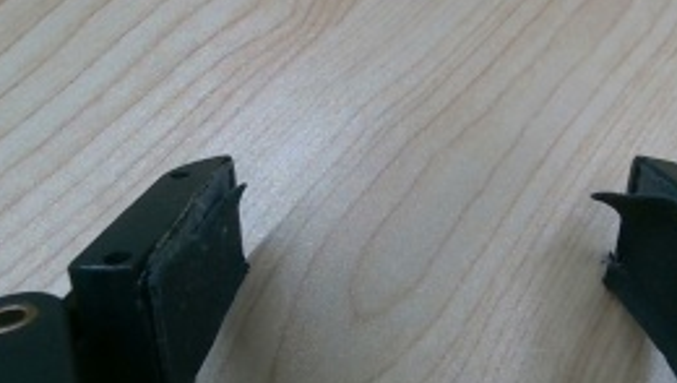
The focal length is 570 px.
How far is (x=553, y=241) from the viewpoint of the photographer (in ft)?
0.37

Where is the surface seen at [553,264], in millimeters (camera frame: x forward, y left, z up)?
(110, -43, -15)

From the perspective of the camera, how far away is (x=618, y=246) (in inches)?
3.74

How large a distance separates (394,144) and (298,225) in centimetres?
2.7

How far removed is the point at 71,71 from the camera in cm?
13.5

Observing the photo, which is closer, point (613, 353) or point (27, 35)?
point (613, 353)

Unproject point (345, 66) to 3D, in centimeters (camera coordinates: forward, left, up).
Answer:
(13.1, -0.2, 2.9)

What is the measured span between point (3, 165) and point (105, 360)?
7.5 centimetres

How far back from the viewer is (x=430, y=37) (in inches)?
5.21

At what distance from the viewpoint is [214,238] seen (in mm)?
87

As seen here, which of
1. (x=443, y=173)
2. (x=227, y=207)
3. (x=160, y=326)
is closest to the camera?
(x=160, y=326)

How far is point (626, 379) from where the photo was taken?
10.0 cm

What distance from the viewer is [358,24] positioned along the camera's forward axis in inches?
5.32

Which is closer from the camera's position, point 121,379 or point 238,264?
point 121,379

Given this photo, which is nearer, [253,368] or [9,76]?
[253,368]

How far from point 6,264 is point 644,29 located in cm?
15.0

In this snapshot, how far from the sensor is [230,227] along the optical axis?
93 mm

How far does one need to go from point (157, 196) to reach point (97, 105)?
0.06 meters

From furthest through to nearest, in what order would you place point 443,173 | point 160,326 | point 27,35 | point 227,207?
point 27,35
point 443,173
point 227,207
point 160,326

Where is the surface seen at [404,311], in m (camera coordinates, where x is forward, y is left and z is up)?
(0.109, -0.013, -0.023)

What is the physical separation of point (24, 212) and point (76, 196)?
0.01 meters

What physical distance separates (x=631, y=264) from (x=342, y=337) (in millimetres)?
54

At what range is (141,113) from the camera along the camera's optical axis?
130 mm
